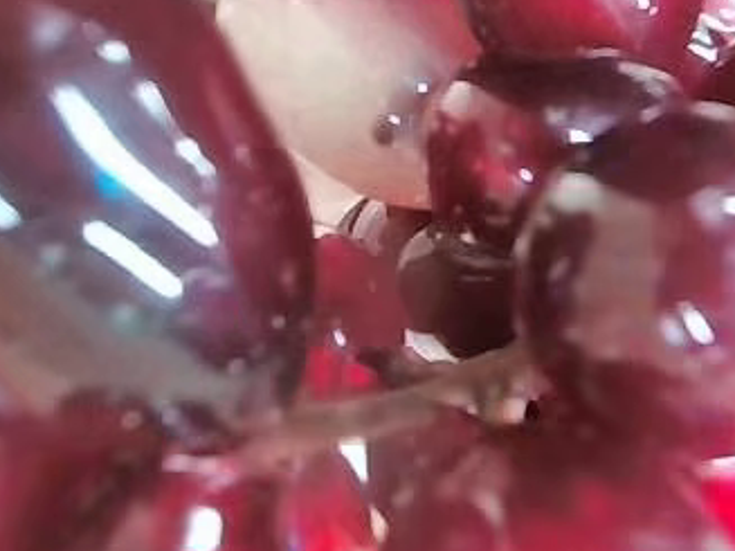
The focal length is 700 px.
The vector from the surface at (x=441, y=369) to the surface at (x=288, y=374) has a length of 15 mm.
The image puts the surface at (x=171, y=275) at a depth of 48 mm.
The surface at (x=410, y=549) has a depth from the camera of 50 mm.
Measured point to point, the surface at (x=410, y=549) and the surface at (x=565, y=156) are 35 mm apart.
